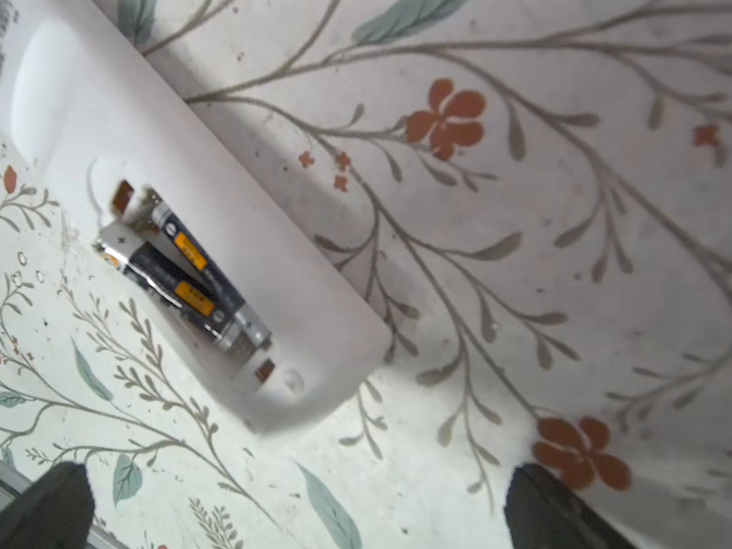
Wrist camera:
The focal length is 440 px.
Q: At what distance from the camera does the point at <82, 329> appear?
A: Estimated at 16.1 cm.
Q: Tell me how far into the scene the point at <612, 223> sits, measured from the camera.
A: Roughly 9.0 cm from the viewpoint.
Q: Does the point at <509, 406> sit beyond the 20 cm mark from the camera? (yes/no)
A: no
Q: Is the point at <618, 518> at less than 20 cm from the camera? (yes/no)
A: yes
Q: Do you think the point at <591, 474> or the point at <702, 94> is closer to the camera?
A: The point at <702, 94> is the nearer one.
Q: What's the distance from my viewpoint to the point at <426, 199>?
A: The camera is 10.0 cm from the point at <426, 199>.
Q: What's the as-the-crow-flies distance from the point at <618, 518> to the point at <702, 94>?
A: Somewhere around 8.3 cm.
